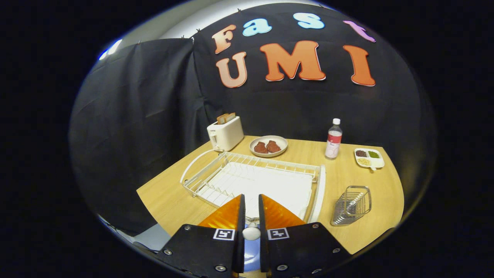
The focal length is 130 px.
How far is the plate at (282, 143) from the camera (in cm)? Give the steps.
True span ≈ 18.8 cm
Opposite edges: (249, 148), (287, 144)
Apparent span = √((287 − 249)² + (148 − 144)²) = 38 px
Depth = focal length × true span / apparent span = 130 × 18.8 / 38 = 64.3 cm
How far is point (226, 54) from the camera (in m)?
0.668
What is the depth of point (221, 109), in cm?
95.7
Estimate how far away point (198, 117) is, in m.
0.979
